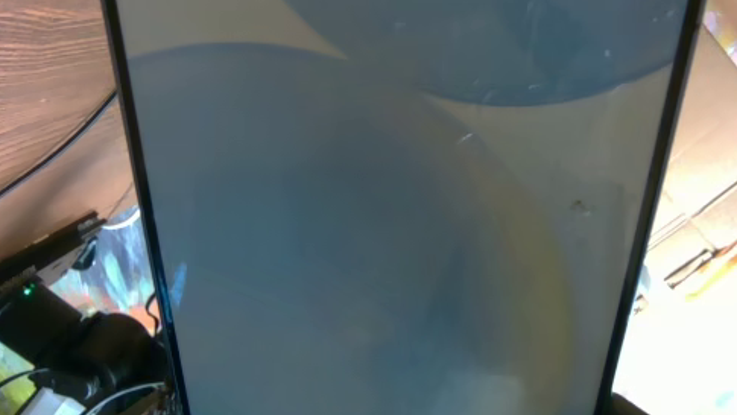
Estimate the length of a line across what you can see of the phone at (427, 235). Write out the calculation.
Physical size ≈ 7.4 cm
Edges: (146, 235), (646, 235)
Apparent size = 646 - 146 = 500 px
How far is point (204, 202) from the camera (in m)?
0.072
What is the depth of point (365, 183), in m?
0.070
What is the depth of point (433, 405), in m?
0.082
